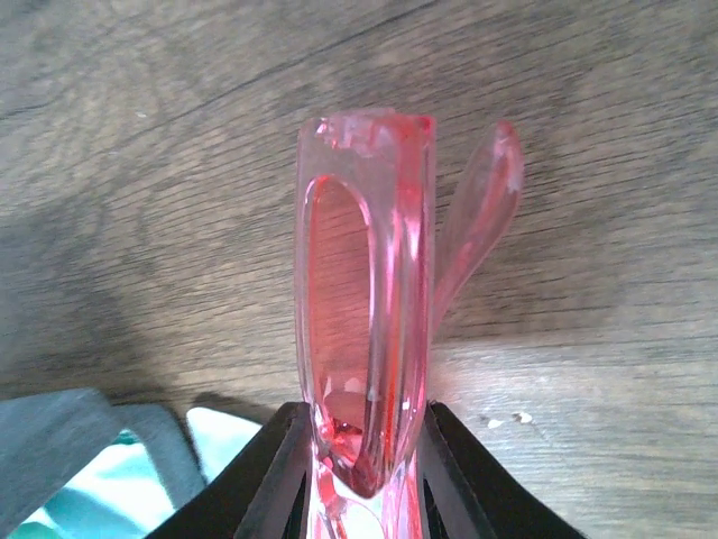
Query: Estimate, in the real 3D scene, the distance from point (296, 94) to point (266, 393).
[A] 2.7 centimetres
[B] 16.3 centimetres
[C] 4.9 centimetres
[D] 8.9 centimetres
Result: [D]
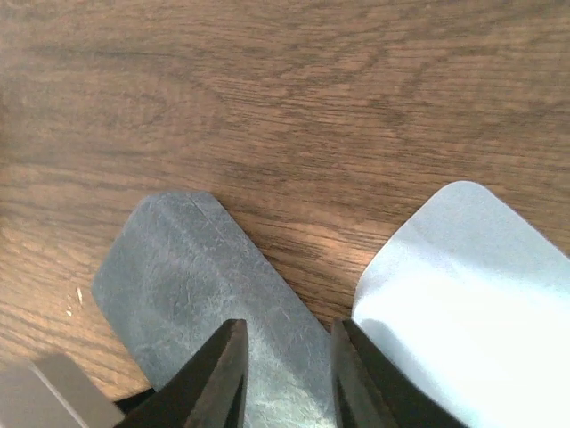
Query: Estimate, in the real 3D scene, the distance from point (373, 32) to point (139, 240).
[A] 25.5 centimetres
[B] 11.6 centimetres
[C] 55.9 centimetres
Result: [B]
